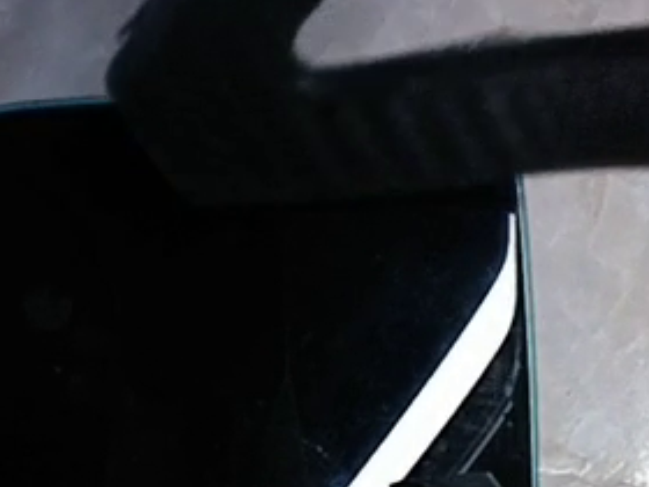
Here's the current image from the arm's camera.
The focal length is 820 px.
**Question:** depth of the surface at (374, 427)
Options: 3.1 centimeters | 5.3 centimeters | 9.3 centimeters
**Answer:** 9.3 centimeters

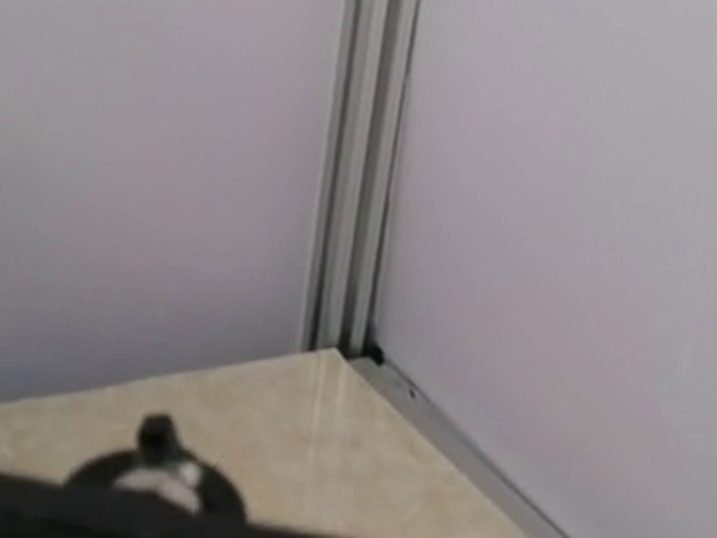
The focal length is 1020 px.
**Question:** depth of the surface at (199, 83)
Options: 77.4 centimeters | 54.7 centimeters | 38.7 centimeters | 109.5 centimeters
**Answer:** 54.7 centimeters

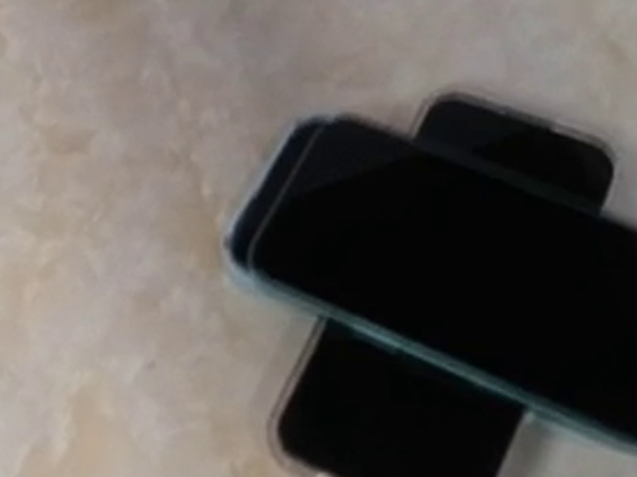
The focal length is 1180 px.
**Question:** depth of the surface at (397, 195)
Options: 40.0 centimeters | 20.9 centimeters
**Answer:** 40.0 centimeters

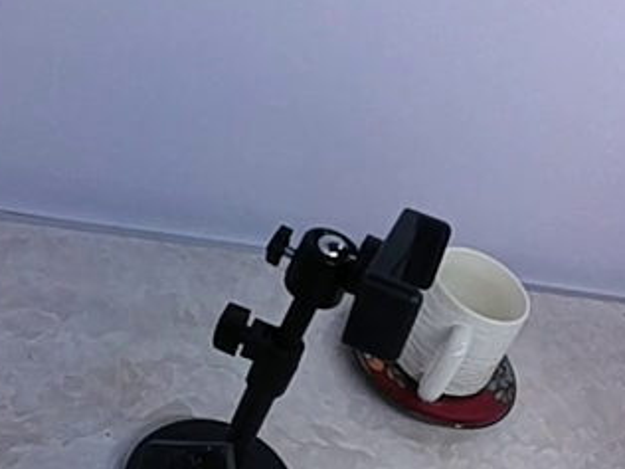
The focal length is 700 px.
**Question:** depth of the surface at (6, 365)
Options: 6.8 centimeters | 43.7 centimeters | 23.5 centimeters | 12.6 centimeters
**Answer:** 43.7 centimeters

